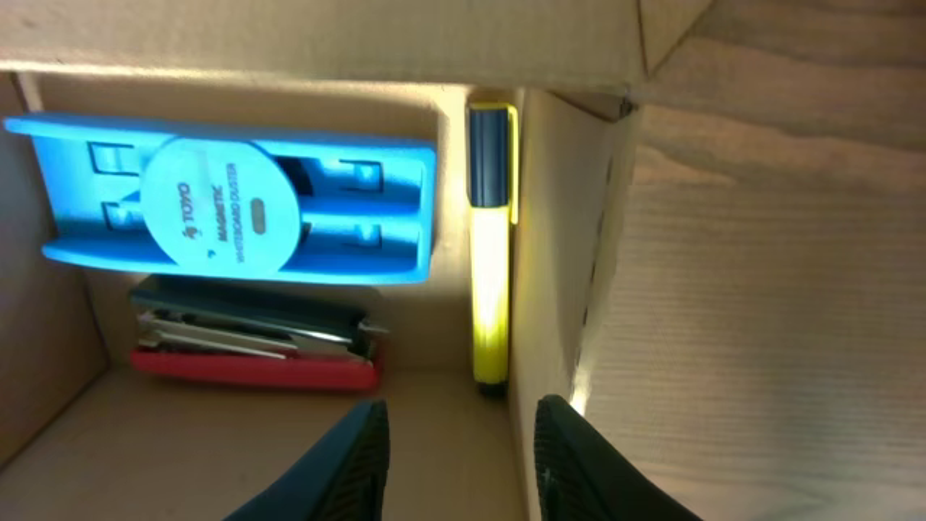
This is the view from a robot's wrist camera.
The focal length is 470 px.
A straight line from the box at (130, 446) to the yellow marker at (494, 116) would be 18 cm long.
